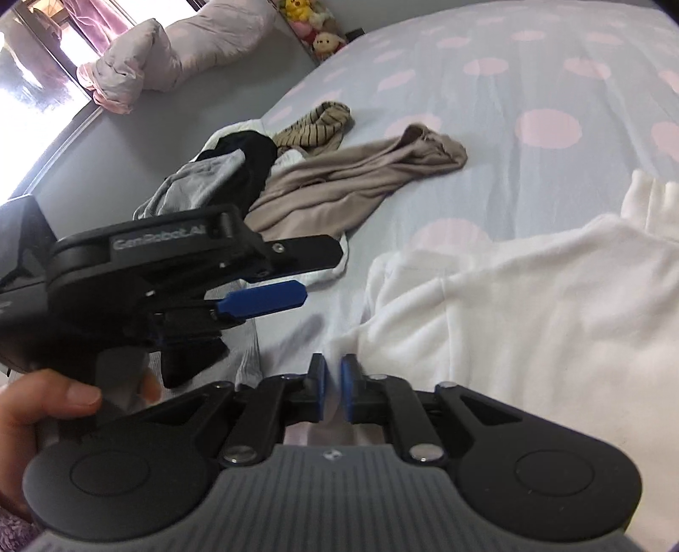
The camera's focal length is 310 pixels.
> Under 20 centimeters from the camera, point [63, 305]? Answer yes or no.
yes
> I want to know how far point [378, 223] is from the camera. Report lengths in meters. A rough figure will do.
It's about 0.26 meters away.
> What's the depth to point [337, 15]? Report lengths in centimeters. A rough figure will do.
Somewhere near 144 centimeters.
